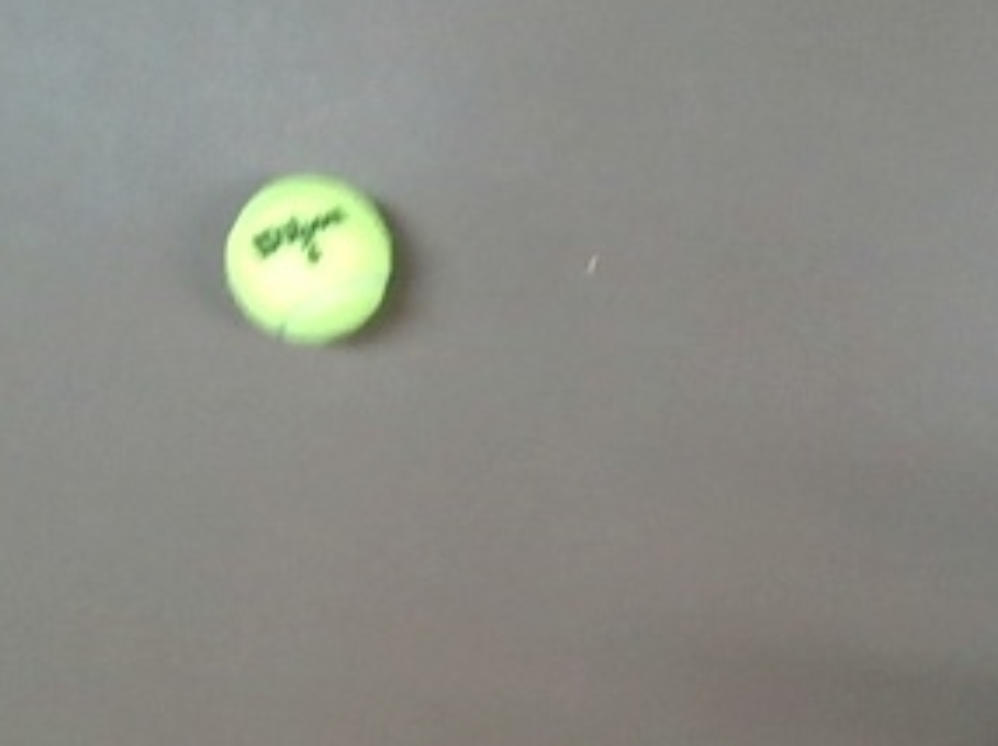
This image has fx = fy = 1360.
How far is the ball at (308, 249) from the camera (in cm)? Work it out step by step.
Actual size ≈ 6.9 cm
Edges: (308, 176), (308, 341)
Size in the image = 341 - 176 = 165 px
Depth = focal length × actual size / size in the image = 1360 × 6.9 / 165 = 56.9 cm
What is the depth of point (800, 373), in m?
0.63
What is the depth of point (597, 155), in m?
0.61
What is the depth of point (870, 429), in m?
0.63
